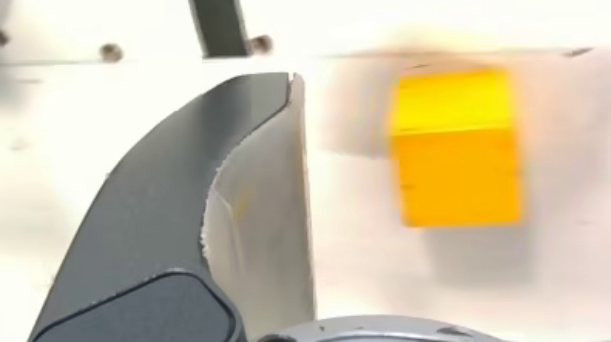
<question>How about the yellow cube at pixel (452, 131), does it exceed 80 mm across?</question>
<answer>no</answer>
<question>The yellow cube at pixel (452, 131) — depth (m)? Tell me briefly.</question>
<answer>In this image, the depth of the yellow cube at pixel (452, 131) is roughly 0.190 m.</answer>
